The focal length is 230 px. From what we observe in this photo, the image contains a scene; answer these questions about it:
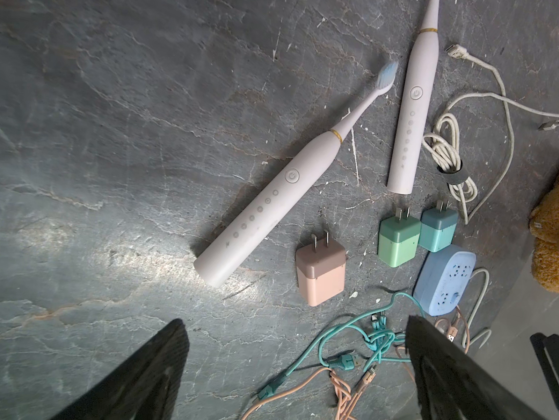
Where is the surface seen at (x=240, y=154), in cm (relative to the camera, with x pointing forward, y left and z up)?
(16.7, 2.6, 3.7)

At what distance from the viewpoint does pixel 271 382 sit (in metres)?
0.26

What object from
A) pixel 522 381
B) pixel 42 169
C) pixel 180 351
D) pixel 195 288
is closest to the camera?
pixel 180 351

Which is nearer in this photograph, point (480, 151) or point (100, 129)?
point (100, 129)

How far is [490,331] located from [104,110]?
0.89m

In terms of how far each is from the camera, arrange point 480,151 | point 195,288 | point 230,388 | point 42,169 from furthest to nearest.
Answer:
1. point 480,151
2. point 230,388
3. point 195,288
4. point 42,169

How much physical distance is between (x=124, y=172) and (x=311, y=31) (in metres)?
0.15

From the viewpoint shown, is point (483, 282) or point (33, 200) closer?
point (33, 200)

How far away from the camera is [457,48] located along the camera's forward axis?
0.22 meters

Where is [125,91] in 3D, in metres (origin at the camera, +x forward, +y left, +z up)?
(0.131, 0.082, 0.060)

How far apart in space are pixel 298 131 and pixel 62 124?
5.38 inches

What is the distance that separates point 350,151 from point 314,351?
0.700 ft

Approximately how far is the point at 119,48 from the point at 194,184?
0.08m

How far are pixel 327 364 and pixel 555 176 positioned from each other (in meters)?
0.67

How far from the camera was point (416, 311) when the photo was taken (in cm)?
36.2

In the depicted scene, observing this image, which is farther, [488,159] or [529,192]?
[529,192]

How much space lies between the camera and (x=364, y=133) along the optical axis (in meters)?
0.21

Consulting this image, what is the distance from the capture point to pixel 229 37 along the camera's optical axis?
14.2 cm

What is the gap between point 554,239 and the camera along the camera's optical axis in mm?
451

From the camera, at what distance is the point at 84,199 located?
13.9 cm

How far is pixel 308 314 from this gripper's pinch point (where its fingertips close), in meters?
0.17

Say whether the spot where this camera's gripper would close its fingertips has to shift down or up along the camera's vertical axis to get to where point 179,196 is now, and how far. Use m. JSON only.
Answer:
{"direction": "up", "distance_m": 0.055}

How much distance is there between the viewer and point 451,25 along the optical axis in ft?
0.71

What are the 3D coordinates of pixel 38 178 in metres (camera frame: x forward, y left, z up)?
(0.128, 0.121, 0.015)

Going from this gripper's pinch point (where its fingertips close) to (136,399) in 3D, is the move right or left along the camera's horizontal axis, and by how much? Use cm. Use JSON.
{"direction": "left", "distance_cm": 4.3}

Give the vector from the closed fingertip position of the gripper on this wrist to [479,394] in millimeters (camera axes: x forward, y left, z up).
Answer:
(-46, -37, 8)

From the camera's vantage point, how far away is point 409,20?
7.61 inches
